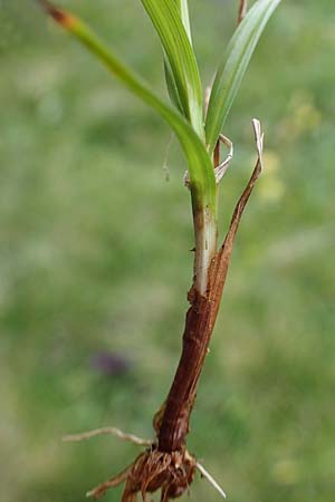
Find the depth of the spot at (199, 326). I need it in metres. Around 0.194 m.
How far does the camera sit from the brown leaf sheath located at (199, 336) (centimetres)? Around 19.4 cm.
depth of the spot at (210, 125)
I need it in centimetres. Roughly 19.2 cm from the viewpoint.
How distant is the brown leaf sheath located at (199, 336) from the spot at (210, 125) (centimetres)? I get 3.1 cm.
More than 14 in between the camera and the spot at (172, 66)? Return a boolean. False
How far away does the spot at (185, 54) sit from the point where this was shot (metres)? Approximately 0.186 m.
